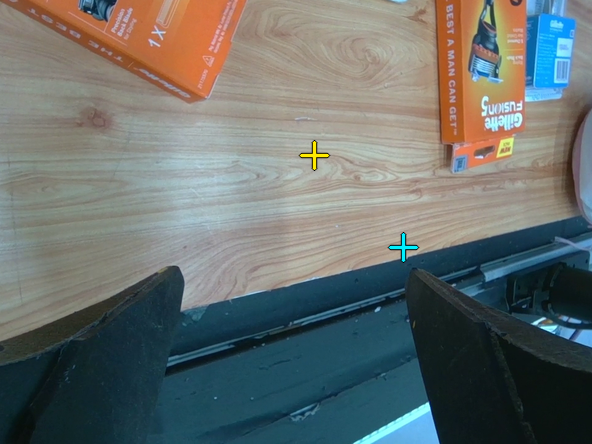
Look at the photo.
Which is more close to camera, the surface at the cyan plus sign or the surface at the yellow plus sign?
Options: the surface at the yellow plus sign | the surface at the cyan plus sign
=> the surface at the yellow plus sign
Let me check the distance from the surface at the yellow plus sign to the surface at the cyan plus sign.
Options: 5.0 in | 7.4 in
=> 5.0 in
